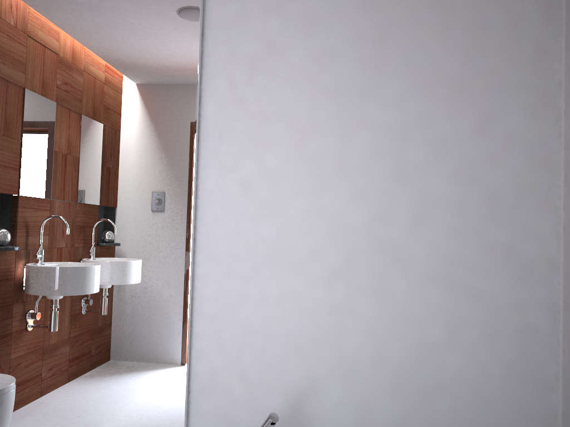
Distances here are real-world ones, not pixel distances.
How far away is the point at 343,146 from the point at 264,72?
0.33 meters

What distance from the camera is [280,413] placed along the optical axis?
1441mm

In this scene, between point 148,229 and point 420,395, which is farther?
point 148,229

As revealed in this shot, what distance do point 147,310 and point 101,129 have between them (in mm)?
573

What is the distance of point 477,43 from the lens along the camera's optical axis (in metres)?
1.42

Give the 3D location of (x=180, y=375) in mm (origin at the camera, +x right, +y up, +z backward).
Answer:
(-308, -478, -1459)

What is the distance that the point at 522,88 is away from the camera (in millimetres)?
1401

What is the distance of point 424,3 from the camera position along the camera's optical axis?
1444 millimetres

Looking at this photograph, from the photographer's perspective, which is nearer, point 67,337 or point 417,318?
point 417,318

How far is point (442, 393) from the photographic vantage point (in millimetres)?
1390

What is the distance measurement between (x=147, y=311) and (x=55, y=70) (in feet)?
2.66

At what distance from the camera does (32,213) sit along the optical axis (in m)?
1.54

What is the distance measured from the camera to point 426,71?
144 centimetres

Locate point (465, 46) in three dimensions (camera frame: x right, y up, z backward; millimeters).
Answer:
(520, 481, -1426)

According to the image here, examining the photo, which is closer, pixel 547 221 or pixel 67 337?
pixel 547 221

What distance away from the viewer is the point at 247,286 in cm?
147

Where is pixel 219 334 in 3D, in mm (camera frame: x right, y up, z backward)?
(-197, -363, -1473)

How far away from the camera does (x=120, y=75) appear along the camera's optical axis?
5.00ft

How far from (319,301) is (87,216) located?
2.48 feet

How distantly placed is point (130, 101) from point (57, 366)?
33.1 inches

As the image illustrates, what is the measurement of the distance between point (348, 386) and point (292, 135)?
75 centimetres
